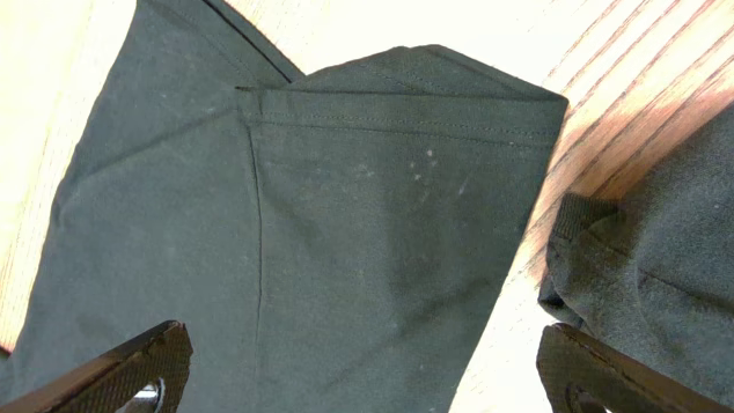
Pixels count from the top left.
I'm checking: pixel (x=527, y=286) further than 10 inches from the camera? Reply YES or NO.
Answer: NO
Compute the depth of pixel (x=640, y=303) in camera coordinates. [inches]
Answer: The distance between the lens and pixel (x=640, y=303) is 5.2 inches.
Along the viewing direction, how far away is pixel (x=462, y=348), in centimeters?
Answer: The depth of pixel (x=462, y=348) is 19.8 centimeters.
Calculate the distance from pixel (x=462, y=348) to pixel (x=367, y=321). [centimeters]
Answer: The segment joining pixel (x=462, y=348) and pixel (x=367, y=321) has a length of 5.5 centimeters.
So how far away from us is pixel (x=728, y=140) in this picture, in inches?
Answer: The distance between the lens and pixel (x=728, y=140) is 5.0 inches.
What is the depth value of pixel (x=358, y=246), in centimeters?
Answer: Pixel (x=358, y=246) sits 21.3 centimeters from the camera.
